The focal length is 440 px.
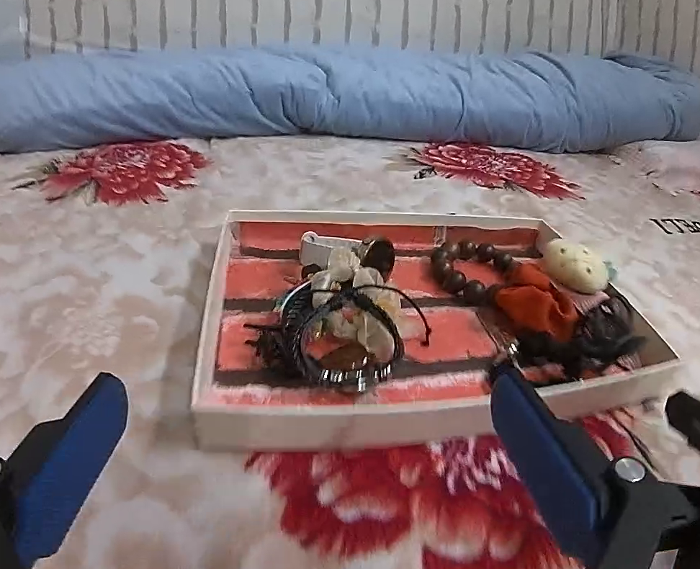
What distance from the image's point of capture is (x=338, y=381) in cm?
26.2

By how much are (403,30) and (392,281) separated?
3.195 feet

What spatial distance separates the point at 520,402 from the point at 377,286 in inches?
7.59

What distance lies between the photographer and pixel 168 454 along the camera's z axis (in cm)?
21.4

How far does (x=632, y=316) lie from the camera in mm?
318

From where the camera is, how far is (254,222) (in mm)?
404

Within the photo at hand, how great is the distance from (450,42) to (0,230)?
117.5 cm

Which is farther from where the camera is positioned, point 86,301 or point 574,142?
point 574,142

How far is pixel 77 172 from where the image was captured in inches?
21.72

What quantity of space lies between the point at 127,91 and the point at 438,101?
561 mm

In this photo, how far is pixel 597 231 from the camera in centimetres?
50.3

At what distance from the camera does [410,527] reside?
19.6cm

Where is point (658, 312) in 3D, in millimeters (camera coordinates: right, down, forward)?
(305, 34, 361)

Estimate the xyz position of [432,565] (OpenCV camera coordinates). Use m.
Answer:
(0.042, 0.133, 0.178)

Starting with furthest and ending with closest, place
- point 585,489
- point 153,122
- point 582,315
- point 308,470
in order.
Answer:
point 153,122 > point 582,315 > point 308,470 > point 585,489

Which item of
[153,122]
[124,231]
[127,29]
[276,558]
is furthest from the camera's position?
[127,29]

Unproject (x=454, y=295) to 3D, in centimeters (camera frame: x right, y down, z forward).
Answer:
(8.8, 1.0, 37.1)

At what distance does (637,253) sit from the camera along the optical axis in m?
0.465

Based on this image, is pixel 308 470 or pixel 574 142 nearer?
pixel 308 470

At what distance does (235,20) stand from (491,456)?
1.128m

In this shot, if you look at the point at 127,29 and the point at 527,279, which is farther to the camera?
the point at 127,29

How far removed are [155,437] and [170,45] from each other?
3.561ft

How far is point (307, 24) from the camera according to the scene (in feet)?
3.330
